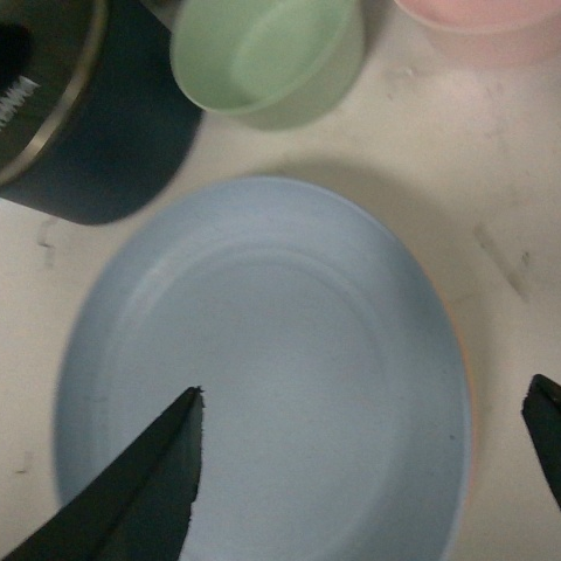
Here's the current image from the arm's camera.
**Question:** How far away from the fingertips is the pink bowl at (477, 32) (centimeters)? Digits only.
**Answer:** 17.4

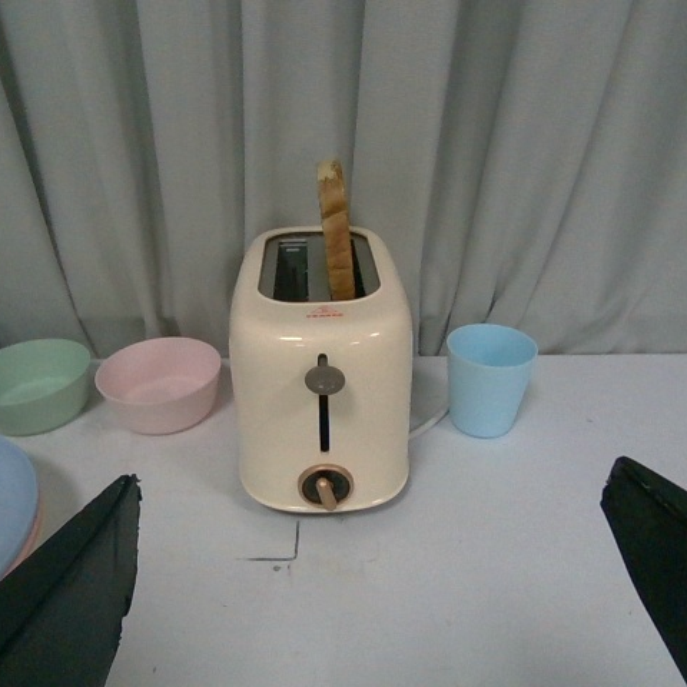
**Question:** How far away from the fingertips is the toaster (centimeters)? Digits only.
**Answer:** 24.8

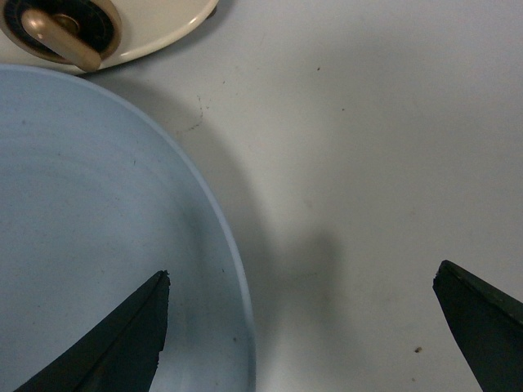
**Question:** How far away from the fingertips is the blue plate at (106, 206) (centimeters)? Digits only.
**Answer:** 8.3

